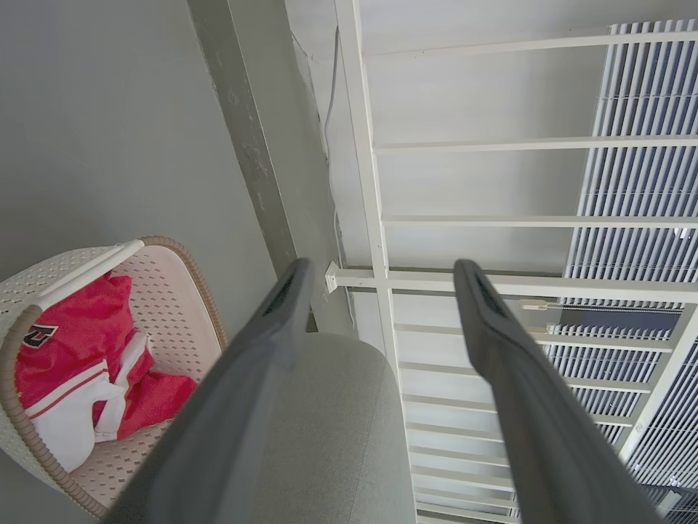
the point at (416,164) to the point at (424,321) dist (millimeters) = 593
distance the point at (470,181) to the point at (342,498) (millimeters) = 843
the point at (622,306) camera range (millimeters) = 930
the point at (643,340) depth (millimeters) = 958
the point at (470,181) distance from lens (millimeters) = 1012
